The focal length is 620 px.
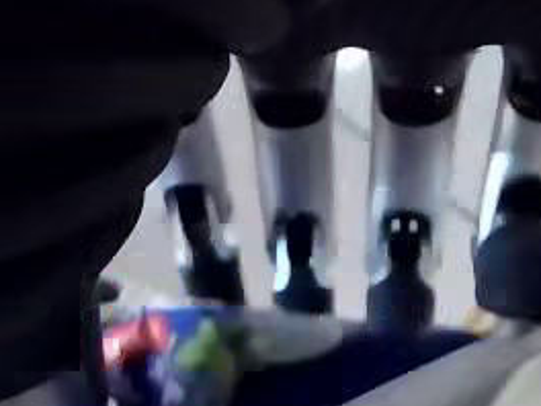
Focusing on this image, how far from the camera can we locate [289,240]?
5.76 inches

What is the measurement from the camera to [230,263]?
0.17 meters

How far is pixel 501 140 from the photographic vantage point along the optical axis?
117 mm

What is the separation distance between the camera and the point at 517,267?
11.8 cm

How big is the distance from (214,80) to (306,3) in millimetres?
13

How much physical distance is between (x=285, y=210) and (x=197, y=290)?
44 mm

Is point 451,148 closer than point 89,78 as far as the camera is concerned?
No

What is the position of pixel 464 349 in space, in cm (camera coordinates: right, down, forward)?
(3.4, 2.6, 10.5)

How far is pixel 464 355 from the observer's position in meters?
0.10

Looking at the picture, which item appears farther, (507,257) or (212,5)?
(507,257)

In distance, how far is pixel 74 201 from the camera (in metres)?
0.07

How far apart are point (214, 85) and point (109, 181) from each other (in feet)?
0.05

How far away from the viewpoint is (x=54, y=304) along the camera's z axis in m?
0.07

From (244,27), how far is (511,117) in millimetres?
66

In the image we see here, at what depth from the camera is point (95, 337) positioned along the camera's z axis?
87 millimetres

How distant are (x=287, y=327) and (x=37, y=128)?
68 millimetres

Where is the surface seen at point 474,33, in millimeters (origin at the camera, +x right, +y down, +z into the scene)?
(29, -24, 90)

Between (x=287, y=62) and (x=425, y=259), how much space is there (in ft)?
0.17

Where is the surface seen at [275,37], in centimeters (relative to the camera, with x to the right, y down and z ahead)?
(0.1, -1.7, 7.1)

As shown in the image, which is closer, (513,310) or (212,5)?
(212,5)

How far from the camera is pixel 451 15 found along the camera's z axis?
86 millimetres
